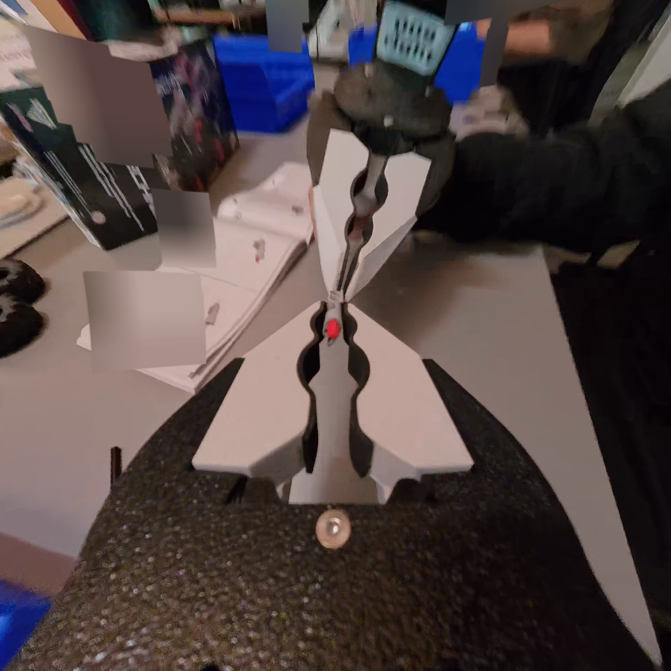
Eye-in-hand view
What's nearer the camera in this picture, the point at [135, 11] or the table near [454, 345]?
The table near [454, 345] is closest.
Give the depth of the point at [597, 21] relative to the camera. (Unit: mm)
Its depth is about 787 mm.
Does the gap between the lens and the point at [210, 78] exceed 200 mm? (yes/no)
yes
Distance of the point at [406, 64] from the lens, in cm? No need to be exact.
About 18 cm.
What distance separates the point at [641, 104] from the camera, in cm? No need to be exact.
Looks like 23 cm.
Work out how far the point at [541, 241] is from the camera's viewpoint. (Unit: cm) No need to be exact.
Maybe 29 cm.
